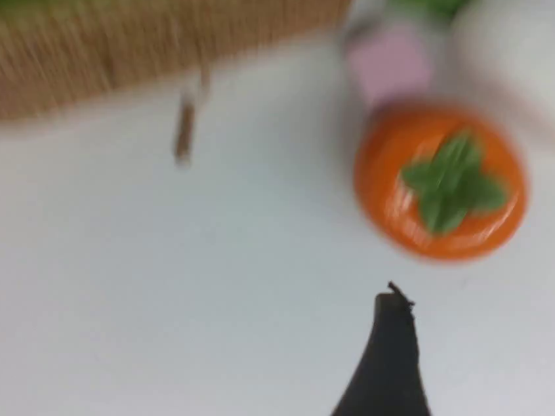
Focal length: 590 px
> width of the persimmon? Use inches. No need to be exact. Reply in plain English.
The persimmon has a width of 3 in.
